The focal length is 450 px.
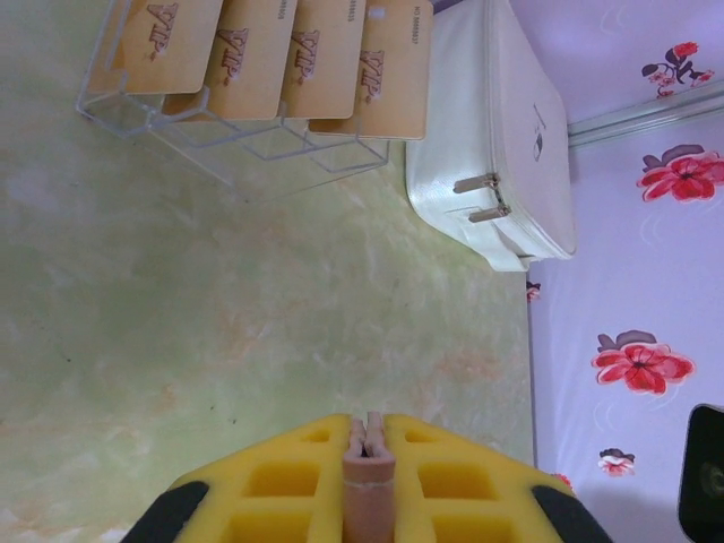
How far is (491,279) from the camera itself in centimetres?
56.8

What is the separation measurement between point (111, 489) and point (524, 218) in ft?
1.181

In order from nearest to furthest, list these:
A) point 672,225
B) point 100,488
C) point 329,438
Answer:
1. point 329,438
2. point 100,488
3. point 672,225

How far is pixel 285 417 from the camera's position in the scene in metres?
0.272

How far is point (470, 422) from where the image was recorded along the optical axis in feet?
1.556

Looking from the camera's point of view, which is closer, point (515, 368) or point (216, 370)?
point (216, 370)

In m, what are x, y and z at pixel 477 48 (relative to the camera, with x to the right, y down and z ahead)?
(0.103, -0.199, 0.393)

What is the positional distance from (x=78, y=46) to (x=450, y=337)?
0.382 m

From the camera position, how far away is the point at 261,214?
0.900 feet

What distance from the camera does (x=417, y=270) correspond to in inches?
16.51

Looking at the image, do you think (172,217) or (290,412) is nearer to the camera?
(172,217)

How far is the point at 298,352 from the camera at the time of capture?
0.286m

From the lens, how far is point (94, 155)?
0.199 meters

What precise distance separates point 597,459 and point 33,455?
2.216ft

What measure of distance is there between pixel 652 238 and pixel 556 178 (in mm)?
233

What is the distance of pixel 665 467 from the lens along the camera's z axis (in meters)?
0.574

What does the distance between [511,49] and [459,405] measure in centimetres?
35.6

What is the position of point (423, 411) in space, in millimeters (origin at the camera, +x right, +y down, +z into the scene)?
(56, 126, 400)

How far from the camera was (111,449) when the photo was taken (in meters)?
0.192

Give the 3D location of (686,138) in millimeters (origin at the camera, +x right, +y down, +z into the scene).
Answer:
(467, -191, 634)

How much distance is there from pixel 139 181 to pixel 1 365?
0.097 metres

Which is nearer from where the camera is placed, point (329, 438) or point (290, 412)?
point (329, 438)

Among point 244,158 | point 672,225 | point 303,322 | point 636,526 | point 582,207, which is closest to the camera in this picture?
point 244,158
